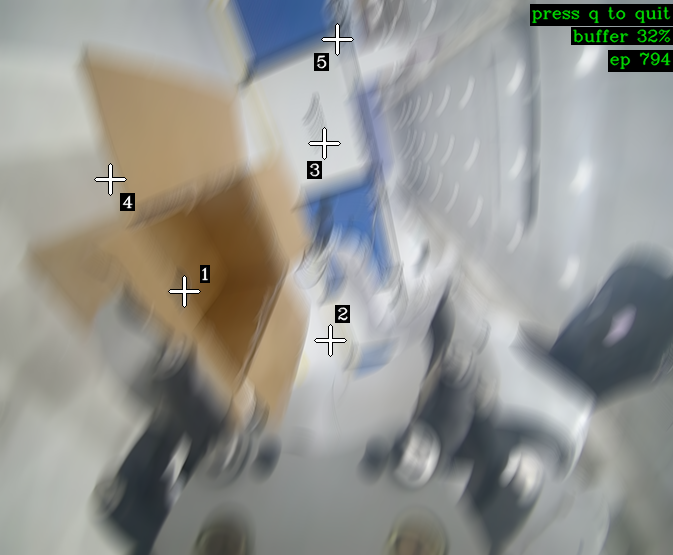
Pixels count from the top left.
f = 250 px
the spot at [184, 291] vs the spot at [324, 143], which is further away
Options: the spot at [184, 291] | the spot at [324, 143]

the spot at [324, 143]

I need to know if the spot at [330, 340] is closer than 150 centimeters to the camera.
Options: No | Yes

No

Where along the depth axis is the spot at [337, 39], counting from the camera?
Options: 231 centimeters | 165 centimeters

231 centimeters

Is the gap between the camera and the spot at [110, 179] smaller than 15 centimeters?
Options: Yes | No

No

